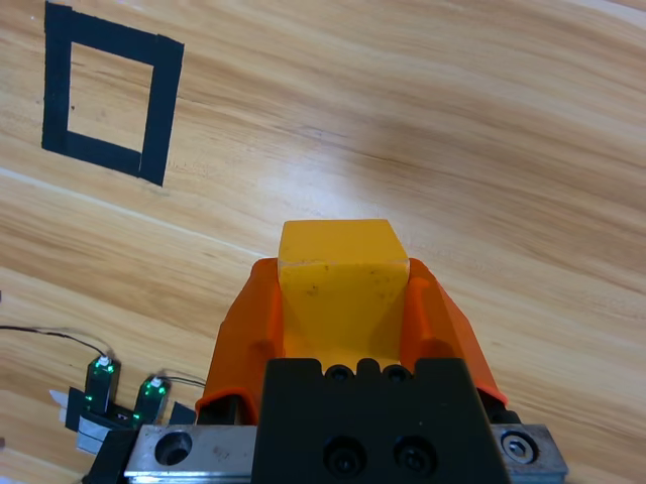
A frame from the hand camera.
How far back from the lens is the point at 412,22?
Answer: Roughly 0.242 metres
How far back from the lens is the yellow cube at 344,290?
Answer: Roughly 0.129 metres
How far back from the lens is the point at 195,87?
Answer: Roughly 0.275 metres
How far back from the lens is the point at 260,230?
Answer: Roughly 0.303 metres
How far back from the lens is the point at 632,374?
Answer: Roughly 0.298 metres
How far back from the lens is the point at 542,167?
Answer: Roughly 0.259 metres
